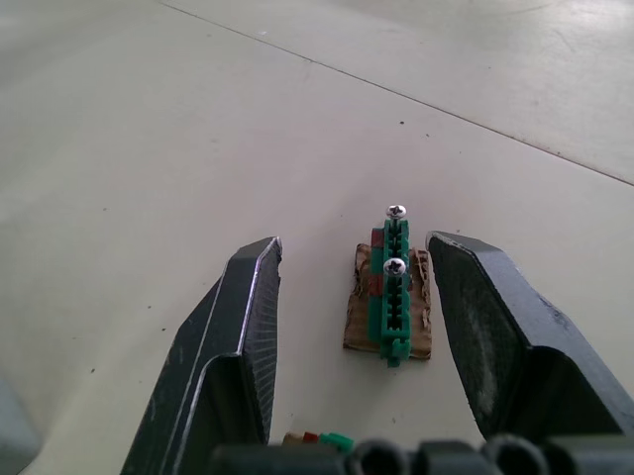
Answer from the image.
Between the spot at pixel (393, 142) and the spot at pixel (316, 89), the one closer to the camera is the spot at pixel (393, 142).
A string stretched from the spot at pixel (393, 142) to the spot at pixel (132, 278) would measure 118 millimetres.
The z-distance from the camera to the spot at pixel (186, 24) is 251 millimetres.
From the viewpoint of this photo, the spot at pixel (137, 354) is 118 millimetres away.
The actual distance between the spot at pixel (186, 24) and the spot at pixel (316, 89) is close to 118 millimetres.
